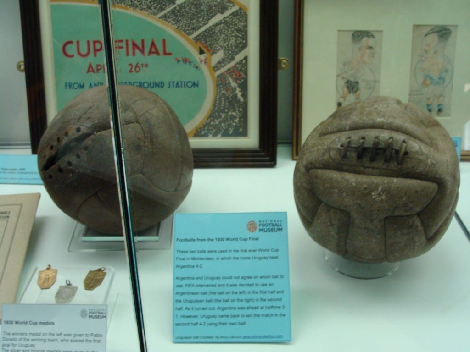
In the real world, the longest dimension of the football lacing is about 3 in.
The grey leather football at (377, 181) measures 9 in across.
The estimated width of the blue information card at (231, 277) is 6 in.
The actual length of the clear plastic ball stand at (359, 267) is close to 4 in.
